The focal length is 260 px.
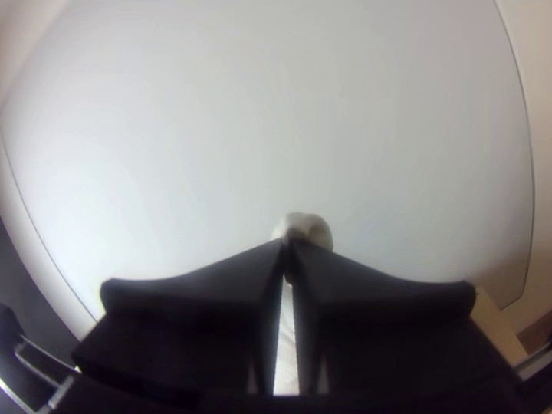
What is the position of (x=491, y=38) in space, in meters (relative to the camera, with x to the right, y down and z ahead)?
(0.507, -0.379, 0.362)

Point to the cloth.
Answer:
(308, 226)

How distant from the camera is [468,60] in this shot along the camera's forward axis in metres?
0.401

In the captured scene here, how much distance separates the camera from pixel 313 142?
52.9 cm

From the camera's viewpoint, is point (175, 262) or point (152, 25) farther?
point (175, 262)

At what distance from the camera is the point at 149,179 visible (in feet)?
2.017

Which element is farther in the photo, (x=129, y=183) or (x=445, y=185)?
(x=129, y=183)

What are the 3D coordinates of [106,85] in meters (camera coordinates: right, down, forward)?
(-0.448, -0.297, 0.524)

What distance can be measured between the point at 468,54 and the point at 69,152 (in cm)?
112.2

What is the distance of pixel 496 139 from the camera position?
46.2cm

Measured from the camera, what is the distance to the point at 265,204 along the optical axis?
23.62 inches

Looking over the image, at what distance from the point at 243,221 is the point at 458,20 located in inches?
27.62

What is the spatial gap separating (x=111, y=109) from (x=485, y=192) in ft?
3.254

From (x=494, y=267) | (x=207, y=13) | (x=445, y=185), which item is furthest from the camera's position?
(x=494, y=267)

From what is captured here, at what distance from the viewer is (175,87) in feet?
1.675

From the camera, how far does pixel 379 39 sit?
0.421 meters

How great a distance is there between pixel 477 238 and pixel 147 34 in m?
1.003

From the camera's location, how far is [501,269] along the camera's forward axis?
606mm
